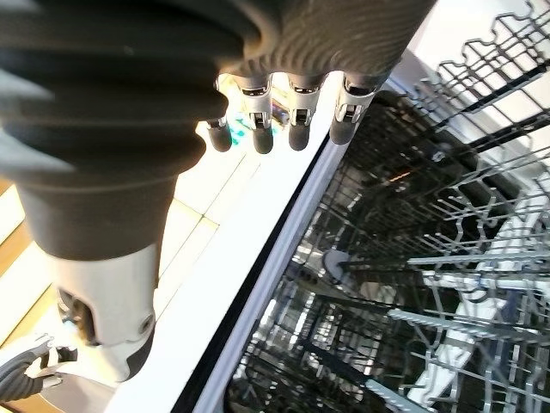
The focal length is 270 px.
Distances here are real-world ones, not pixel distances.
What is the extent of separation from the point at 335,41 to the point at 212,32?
0.112 feet

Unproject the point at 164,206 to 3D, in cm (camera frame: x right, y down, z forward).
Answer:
(-2.6, -0.4, 7.1)

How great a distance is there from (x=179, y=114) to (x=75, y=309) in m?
0.07

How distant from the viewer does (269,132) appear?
175mm

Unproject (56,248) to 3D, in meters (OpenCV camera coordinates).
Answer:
(-0.049, 0.007, 0.065)

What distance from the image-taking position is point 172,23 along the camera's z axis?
4.5 cm

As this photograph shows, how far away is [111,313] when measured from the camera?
3.36 inches

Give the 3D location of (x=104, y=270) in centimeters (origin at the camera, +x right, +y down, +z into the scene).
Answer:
(-4.3, 1.4, 7.4)

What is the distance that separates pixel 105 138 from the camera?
5.2 centimetres

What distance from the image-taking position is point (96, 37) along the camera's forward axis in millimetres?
41

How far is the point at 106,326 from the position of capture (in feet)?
0.29

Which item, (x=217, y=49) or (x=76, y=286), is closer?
(x=217, y=49)

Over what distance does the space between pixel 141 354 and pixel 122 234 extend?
0.07 meters

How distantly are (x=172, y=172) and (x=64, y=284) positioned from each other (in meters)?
0.04

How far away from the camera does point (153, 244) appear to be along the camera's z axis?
7.7 centimetres

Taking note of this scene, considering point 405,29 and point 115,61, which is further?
point 405,29

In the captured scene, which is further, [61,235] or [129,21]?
[61,235]

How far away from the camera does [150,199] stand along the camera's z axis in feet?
0.22

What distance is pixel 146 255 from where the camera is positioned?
0.08 metres

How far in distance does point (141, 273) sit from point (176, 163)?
3.8cm
